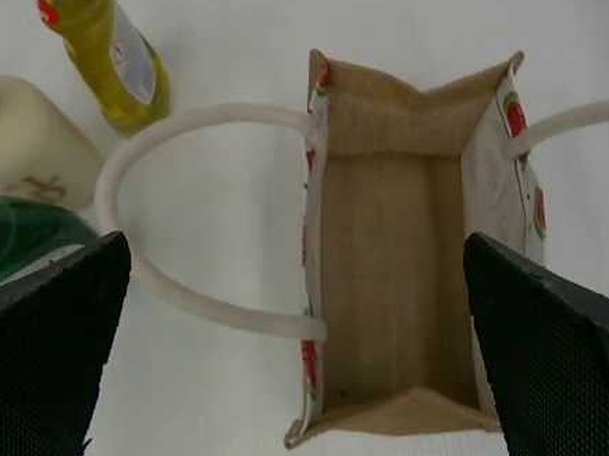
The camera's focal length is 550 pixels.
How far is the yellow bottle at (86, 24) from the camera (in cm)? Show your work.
Physical span ≈ 4.4 cm
Edges: (64, 39), (118, 4)
Apparent span = √((118 - 64)² + (39 - 4)²) = 64 px
Depth = focal length × physical span / apparent span = 550 × 4.4 / 64 = 37.8 cm
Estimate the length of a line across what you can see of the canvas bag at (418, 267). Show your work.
Physical span ≈ 20.7 cm
Edges: (404, 82), (432, 431)
Apparent span = √((432 - 404)² + (431 - 82)²) = 350 px
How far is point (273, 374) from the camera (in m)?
0.410
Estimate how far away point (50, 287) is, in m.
0.103
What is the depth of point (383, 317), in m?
0.421
